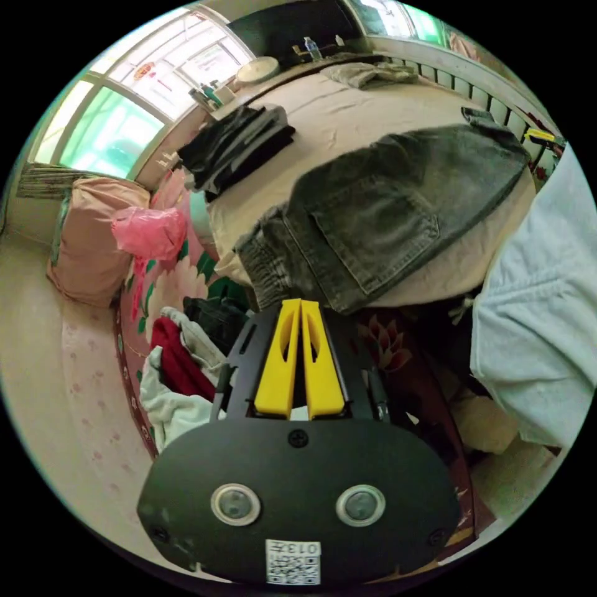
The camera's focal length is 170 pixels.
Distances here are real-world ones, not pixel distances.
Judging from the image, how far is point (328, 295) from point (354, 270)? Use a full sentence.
A string stretched from point (328, 295) to point (354, 270) would measure 6.3 cm.

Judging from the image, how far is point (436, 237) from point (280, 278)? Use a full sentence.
A string stretched from point (436, 237) to point (280, 278) would measure 29.6 cm.

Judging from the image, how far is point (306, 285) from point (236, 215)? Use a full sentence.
A string stretched from point (306, 285) to point (236, 215) would measure 36.2 cm.

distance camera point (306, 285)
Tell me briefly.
In camera coordinates, point (306, 285) has a depth of 31.6 cm.

